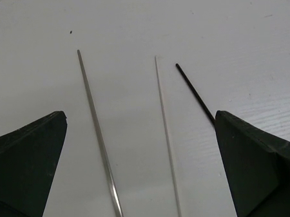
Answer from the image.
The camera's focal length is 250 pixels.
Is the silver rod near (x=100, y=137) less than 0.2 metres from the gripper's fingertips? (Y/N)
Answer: Y.
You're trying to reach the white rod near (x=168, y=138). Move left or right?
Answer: right
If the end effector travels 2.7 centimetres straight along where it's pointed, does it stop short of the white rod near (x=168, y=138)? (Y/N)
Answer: Y.
